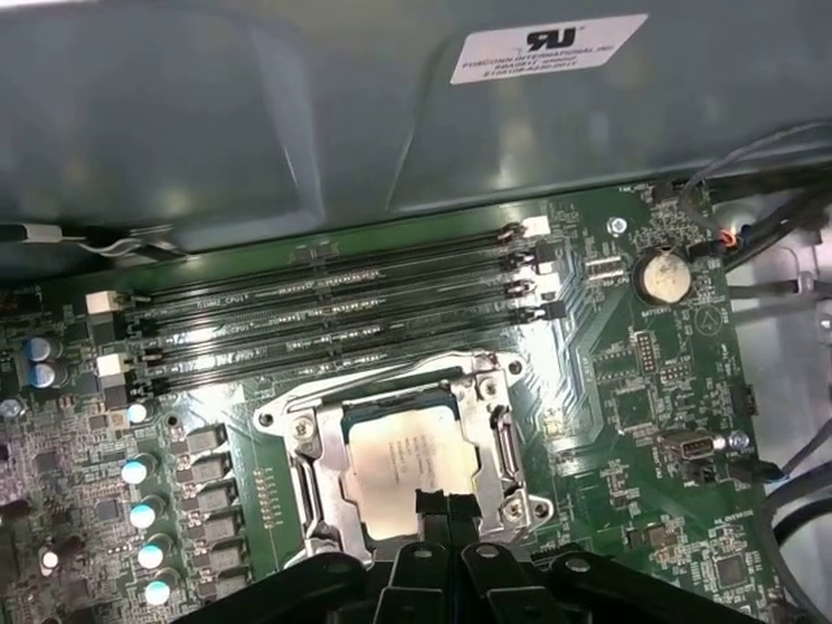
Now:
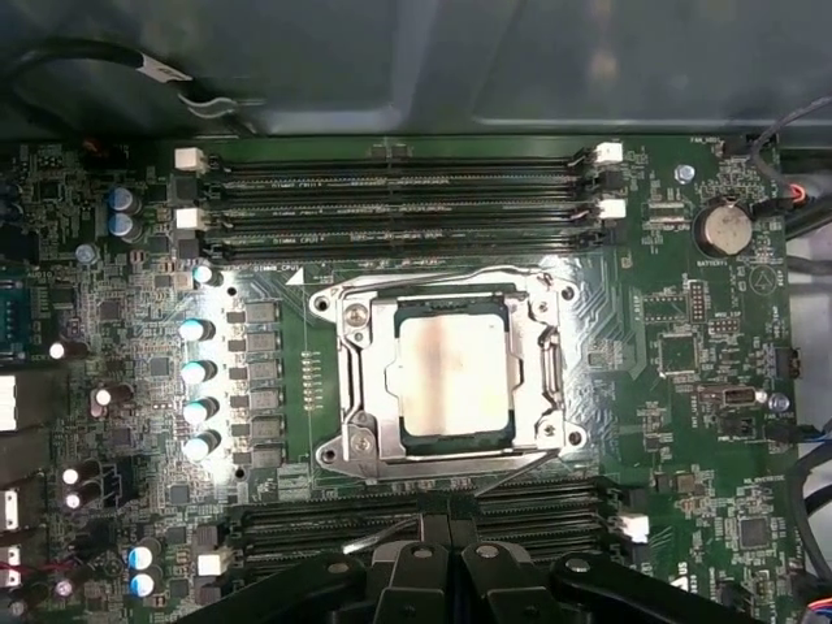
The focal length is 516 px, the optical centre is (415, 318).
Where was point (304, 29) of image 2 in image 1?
[190, 182]
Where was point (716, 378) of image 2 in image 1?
[675, 426]
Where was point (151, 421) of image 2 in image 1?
[107, 567]
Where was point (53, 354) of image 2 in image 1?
out of view
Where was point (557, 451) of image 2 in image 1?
[525, 529]
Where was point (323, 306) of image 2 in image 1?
[268, 421]
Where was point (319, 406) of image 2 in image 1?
[279, 522]
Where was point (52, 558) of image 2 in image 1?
out of view
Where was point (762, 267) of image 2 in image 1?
[706, 307]
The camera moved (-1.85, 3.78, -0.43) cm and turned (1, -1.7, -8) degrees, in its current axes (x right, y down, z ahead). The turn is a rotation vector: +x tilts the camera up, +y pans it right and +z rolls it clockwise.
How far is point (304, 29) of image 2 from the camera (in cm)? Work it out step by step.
Match in image 1: (190, 182)
Lens distortion: small
With the camera's turn undone = (190, 182) rotated by (-1, 1.7, 8) degrees = (229, 165)
Shift in y = 165 - 29 = 136 px
Pixels from centre = 165 - 318 = -153 px
Depth = (focal length * move down - pixels from centre * move ahead) / shift = (516 * 3.78 - (-153) * (-0.43)) / 136 = (1950.48 - 65.79) / 136 = 1884.69 / 136 = 13.9 cm
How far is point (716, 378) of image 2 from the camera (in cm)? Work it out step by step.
Match in image 1: (675, 426)
Lens distortion: small
With the camera's turn undone = (675, 426) rotated by (-1, 1.7, 8) degrees = (677, 474)
Shift in y = 474 - 378 = 96 px
Pixels from centre = 474 - 318 = 156 px
Depth = (focal length * move down - pixels from centre * move ahead) / shift = (516 * 3.78 - 156 * (-0.43)) / 96 = (1950.48 - (-67.08)) / 96 = 2017.56 / 96 = 21.0 cm
